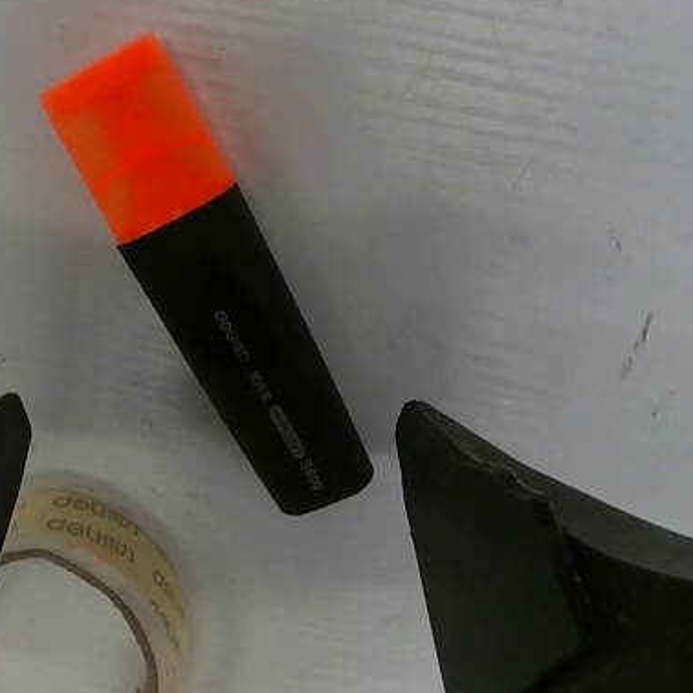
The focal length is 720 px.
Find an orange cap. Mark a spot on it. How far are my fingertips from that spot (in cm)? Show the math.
Where the fingertips would meet: pixel (210, 415), depth ≈ 14.9 cm
Orange cap: pixel (132, 131), depth ≈ 13.4 cm
Ahead = object depth - fingertip depth = 13.4 - 14.9 = -1.5 cm
Right of the fingertips ≈ -1.4 cm
Down from the fingertips ≈ -5.5 cm
Total distance = √(ahead² + right² + down²) = √((-1.5)² + (-1.4)² + (-5.5)²) = 5.9 cm
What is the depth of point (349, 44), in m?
0.14
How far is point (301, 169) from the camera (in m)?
0.15
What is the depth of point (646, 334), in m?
0.15
